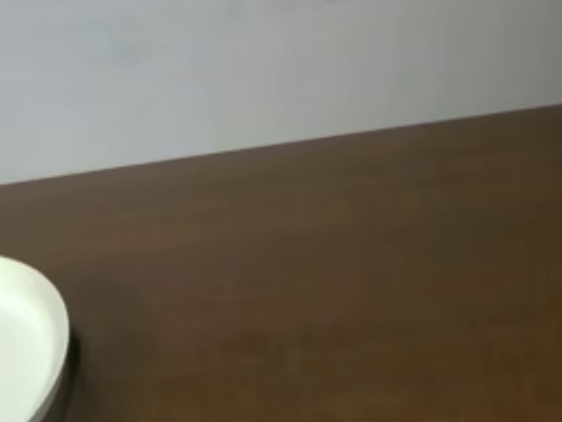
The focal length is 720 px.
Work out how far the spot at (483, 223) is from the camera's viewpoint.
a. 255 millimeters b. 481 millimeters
b.
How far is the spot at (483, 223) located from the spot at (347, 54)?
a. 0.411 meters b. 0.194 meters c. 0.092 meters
b.
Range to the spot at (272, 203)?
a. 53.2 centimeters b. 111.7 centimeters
a.
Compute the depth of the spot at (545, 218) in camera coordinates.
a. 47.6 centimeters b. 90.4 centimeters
a.
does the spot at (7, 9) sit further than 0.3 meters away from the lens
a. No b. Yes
b.
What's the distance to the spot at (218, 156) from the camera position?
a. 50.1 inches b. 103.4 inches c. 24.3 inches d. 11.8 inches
c.
